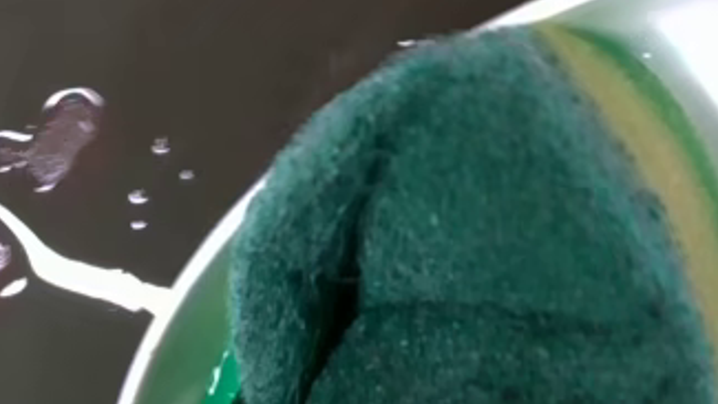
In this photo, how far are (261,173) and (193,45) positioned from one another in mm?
20

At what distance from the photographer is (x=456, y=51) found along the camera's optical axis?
7.1 centimetres

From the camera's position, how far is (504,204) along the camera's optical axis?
2.76 inches

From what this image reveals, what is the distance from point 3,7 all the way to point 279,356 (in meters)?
0.063

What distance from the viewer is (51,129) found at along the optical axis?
101 millimetres

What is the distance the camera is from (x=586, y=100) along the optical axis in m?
0.073

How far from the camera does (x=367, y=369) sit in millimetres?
72

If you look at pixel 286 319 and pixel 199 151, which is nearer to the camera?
pixel 286 319

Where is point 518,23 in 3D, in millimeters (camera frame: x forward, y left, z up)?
(82, -18, 21)

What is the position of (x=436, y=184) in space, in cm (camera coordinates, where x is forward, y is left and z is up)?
(7.1, -0.7, 0.2)

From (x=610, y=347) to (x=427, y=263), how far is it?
0.063 ft

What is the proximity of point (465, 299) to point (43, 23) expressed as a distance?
68 millimetres

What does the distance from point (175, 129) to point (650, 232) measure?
0.062 metres

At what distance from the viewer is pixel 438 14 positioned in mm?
87

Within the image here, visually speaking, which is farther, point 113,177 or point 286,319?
point 113,177

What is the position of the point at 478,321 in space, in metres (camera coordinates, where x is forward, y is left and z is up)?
(0.072, -0.012, -0.012)

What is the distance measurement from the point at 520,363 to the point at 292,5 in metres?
0.050

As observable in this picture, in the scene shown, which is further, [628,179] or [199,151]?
[199,151]

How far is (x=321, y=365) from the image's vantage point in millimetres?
74

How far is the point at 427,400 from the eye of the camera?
0.072m

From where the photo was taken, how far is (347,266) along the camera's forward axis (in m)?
0.073
